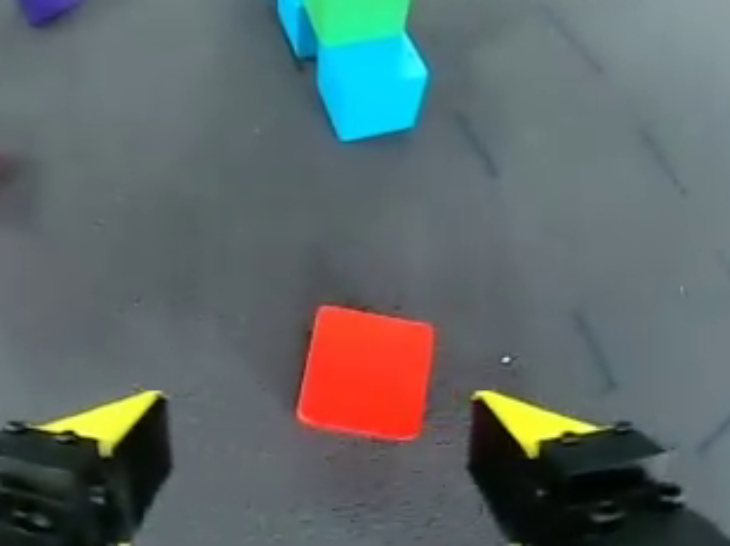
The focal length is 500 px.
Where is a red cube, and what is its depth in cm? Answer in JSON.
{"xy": [366, 375], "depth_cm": 11.6}
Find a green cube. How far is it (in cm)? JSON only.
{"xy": [347, 15], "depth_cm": 14.6}
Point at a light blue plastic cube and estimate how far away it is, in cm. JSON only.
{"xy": [373, 85], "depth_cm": 15.9}
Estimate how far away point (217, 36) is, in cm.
20.1
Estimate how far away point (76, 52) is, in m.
0.196
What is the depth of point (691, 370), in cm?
14.6
